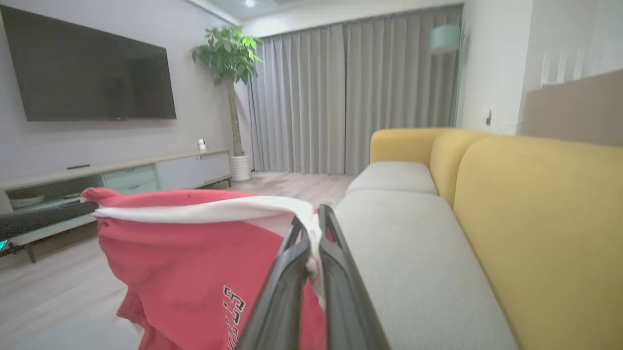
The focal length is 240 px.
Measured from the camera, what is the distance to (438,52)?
268.6 centimetres

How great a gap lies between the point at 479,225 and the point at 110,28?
121.32 inches

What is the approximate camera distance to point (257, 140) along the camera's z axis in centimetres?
417.6

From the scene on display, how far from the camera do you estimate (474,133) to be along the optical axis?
137.7 centimetres

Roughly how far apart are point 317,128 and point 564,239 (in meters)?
3.548

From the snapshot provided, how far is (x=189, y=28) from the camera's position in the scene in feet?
9.181

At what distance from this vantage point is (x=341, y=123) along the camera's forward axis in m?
3.605

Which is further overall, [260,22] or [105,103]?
[260,22]

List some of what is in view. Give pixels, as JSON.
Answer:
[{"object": "garment", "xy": [194, 252]}]

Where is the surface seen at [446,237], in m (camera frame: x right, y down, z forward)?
(0.468, 0.151, 0.827)

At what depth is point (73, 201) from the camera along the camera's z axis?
1665 mm

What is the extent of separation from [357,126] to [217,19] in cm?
241.9

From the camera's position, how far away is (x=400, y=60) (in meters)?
3.142

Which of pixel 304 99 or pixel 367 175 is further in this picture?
pixel 304 99

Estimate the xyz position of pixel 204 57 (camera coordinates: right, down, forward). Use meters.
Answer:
(-1.360, -1.738, 3.001)

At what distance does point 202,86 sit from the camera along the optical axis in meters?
3.077

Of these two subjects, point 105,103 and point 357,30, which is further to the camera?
point 357,30

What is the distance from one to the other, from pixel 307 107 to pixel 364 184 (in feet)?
8.103
